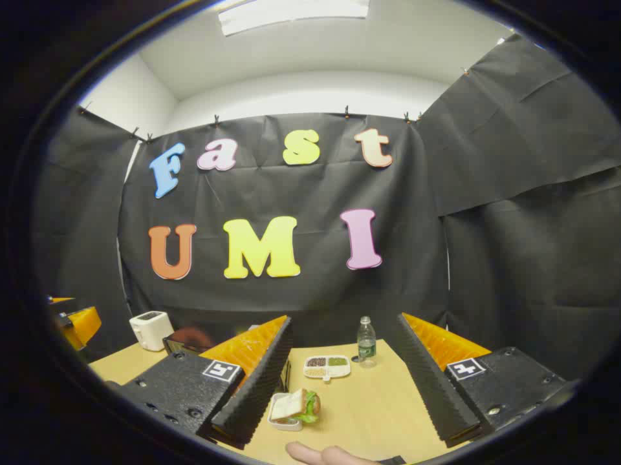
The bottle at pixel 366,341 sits 56.3 cm from the camera.
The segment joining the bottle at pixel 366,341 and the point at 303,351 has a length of 32.4 cm.
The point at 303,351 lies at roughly 73.7 cm from the camera.
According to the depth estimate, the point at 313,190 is 100.4 cm from the camera.
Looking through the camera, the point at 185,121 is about 104.2 cm away.
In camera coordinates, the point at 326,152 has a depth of 104.0 cm.
